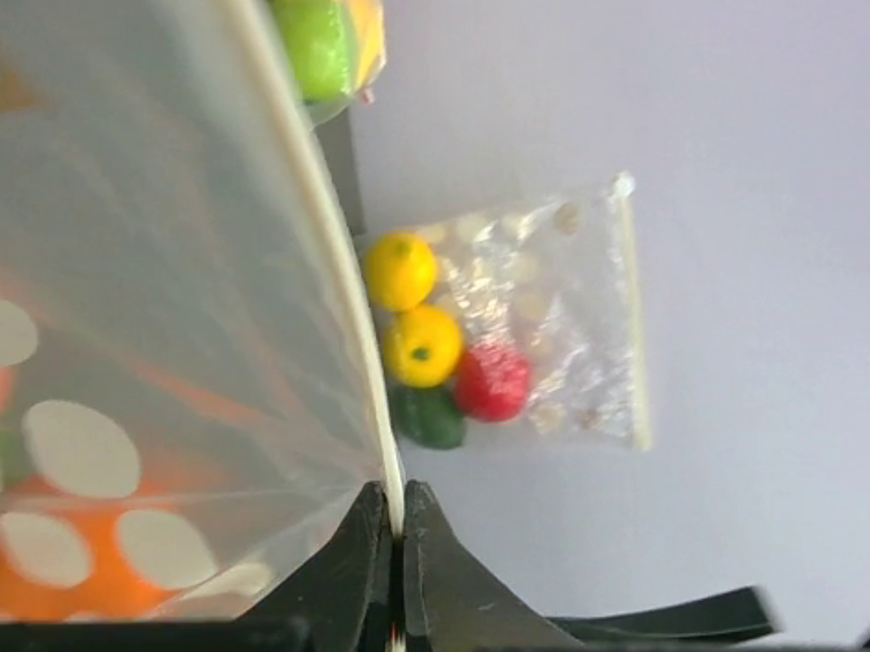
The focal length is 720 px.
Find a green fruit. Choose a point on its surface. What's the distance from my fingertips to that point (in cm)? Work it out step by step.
Where the fingertips would meet: pixel (397, 497), depth ~ 14.9 cm
Green fruit: pixel (426, 413), depth ~ 70.7 cm
Forward = object depth - fingertip depth = 70.7 - 14.9 = 55.8 cm
Right of the fingertips ~ 3.2 cm
Down from the fingertips ~ -1.0 cm
Straight-line distance = sqrt(forward**2 + right**2 + down**2) = sqrt(55.8**2 + 3.2**2 + (-1.0)**2) = 55.9 cm
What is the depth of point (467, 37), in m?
0.690
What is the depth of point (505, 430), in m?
0.729
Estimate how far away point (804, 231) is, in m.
0.608
